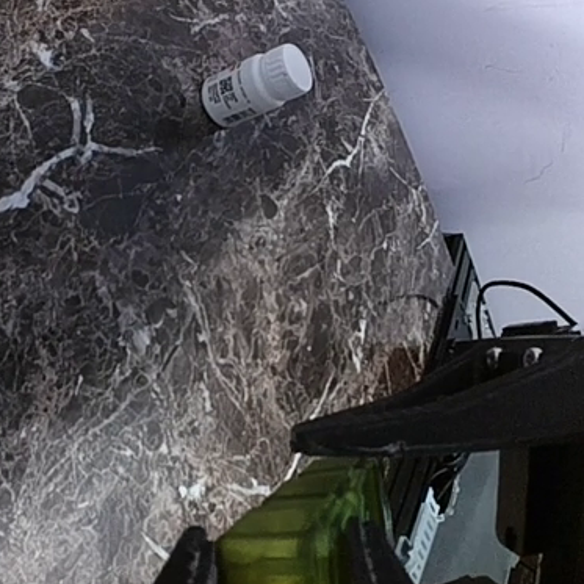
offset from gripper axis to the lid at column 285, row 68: right by 0.2 in / up by 2.8 in
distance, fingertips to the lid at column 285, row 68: 9.3 in
